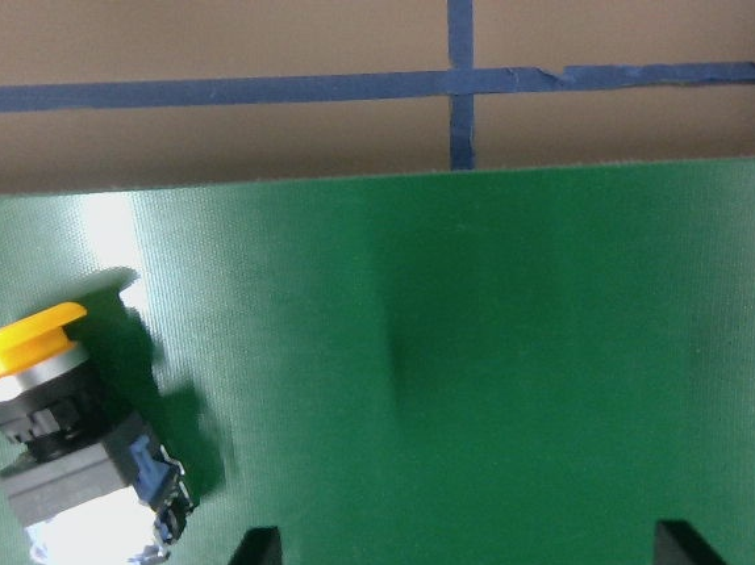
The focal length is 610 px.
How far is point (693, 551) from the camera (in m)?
0.127
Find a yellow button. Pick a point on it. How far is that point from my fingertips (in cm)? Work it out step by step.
Where the fingertips would meet: pixel (463, 535), depth ≈ 16.0 cm
Yellow button: pixel (30, 340), depth ≈ 17.4 cm
Ahead = object depth - fingertip depth = 17.4 - 16.0 = 1.4 cm
Right of the fingertips ≈ -12.2 cm
Down from the fingertips ≈ -5.0 cm
Distance = √(ahead² + right² + down²) = √(1.4² + (-12.2)² + (-5.0)²) = 13.3 cm
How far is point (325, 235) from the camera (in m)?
0.190
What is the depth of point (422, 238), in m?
0.191
